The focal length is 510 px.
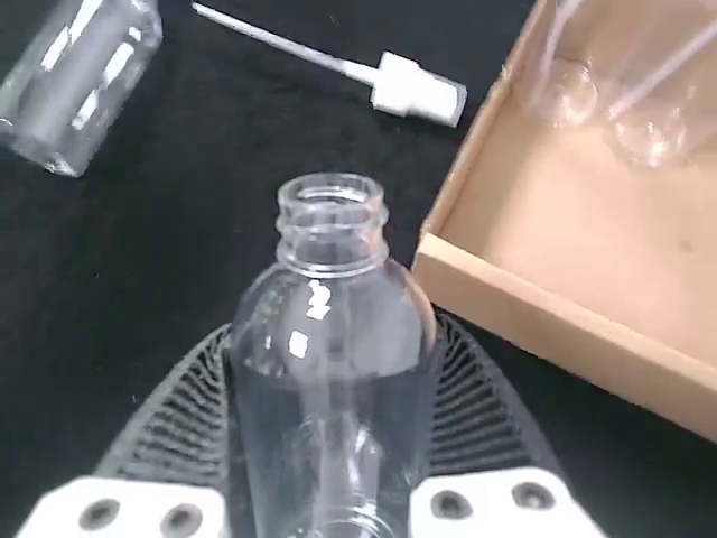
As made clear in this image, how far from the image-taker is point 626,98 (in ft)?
0.80

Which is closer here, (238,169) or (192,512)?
(192,512)

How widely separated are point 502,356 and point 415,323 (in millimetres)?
96

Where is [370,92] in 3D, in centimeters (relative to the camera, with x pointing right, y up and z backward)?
(0.9, 8.5, -25.2)

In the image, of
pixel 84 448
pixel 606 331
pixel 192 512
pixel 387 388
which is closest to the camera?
pixel 192 512

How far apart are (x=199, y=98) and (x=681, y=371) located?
0.764ft

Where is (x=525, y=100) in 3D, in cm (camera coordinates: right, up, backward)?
(8.3, 7.8, -24.4)

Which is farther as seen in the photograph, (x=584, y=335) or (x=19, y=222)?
(x=19, y=222)

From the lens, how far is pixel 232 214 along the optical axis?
234mm

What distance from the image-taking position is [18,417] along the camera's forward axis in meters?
0.21

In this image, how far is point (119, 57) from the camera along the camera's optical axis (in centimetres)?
24.9

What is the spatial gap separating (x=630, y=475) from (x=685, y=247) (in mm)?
100

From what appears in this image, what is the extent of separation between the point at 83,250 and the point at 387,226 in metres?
0.14

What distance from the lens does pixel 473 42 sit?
0.856ft

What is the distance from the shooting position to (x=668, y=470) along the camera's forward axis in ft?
0.64

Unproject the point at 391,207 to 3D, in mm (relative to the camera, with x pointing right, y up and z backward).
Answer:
(18, 26, -232)

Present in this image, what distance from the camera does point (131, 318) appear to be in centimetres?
22.1

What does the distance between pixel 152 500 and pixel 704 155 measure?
0.856ft

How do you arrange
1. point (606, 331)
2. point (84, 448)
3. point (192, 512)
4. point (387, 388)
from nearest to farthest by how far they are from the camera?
point (192, 512) → point (387, 388) → point (606, 331) → point (84, 448)

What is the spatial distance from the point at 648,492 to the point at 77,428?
0.738 feet

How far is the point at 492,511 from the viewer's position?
0.09m

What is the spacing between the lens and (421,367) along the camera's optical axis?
0.13 metres

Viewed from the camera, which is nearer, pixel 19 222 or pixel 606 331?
pixel 606 331
